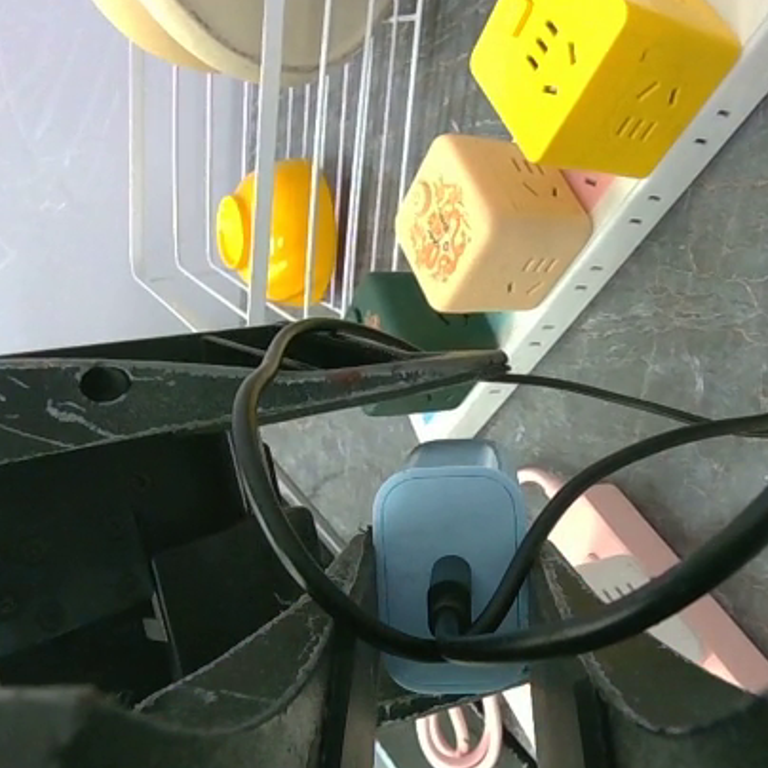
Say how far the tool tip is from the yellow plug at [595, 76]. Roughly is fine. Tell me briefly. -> Something like 0.17 metres.
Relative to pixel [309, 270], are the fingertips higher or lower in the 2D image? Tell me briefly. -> In the 2D image, the fingertips appear lower than pixel [309, 270].
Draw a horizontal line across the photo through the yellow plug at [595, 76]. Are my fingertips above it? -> No.
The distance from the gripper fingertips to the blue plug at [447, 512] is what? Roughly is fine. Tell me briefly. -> Estimated at 0.02 metres.
